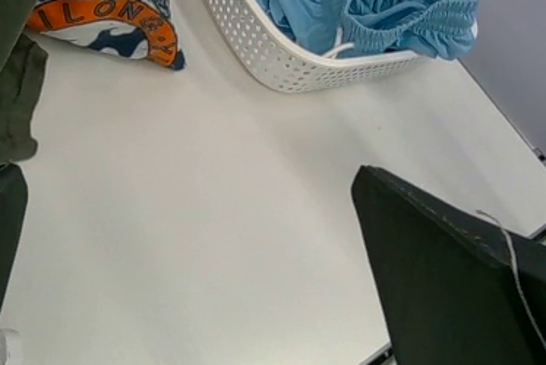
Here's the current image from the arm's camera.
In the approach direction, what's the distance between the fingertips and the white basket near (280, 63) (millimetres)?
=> approx. 327 mm
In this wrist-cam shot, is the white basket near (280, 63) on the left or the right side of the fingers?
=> right
